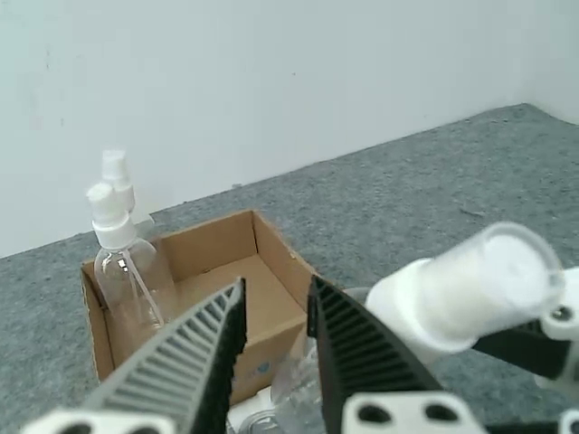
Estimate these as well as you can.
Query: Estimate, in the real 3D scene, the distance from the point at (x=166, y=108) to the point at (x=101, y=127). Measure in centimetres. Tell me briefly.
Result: Straight line: 7.1cm.
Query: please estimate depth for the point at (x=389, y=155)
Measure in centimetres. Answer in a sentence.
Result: The depth is 56.5cm.
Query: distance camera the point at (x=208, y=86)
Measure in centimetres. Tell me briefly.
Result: Estimated at 47.3cm.
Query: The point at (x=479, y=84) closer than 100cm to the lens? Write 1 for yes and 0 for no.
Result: 1
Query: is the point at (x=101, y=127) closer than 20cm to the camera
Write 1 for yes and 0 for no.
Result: 0
